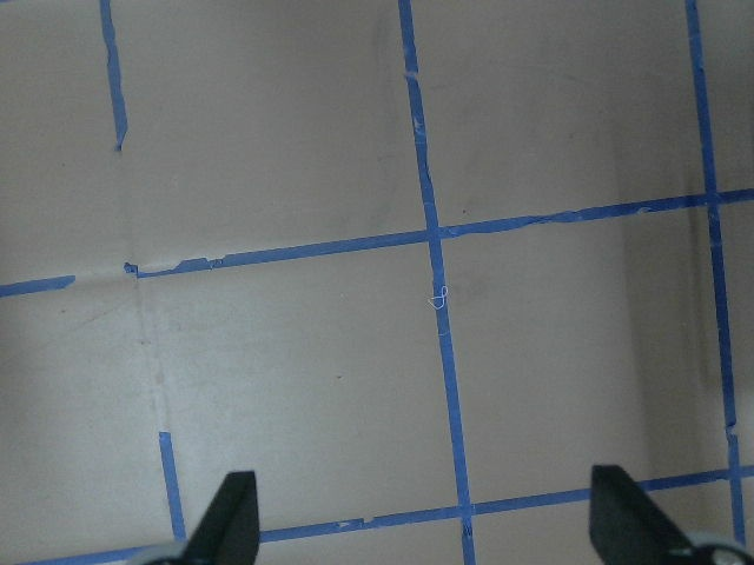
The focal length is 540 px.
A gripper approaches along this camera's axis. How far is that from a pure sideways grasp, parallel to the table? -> 87°.
